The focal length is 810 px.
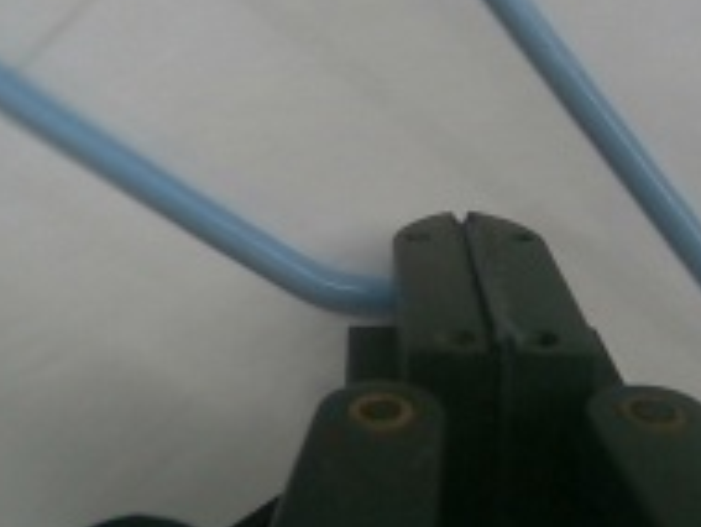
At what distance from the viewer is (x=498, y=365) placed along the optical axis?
75mm

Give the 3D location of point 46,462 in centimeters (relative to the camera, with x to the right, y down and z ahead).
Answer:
(-4.0, 2.6, 10.8)

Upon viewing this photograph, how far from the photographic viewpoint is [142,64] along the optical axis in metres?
0.117

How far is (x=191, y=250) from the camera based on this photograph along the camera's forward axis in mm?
113

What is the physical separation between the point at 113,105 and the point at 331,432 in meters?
0.068

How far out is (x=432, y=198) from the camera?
0.384 feet

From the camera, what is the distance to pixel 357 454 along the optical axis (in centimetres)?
6.5

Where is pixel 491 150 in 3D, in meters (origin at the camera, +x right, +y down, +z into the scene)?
(0.021, -0.017, 0.119)

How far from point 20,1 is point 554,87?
79 millimetres

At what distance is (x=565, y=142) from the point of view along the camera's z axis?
0.120m

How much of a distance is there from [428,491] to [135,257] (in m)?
0.066

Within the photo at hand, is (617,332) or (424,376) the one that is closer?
(424,376)

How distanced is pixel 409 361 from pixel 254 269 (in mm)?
46

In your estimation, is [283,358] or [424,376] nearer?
[424,376]

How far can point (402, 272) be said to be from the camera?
0.087m

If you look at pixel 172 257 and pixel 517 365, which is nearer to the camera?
pixel 517 365

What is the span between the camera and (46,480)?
10.7 centimetres
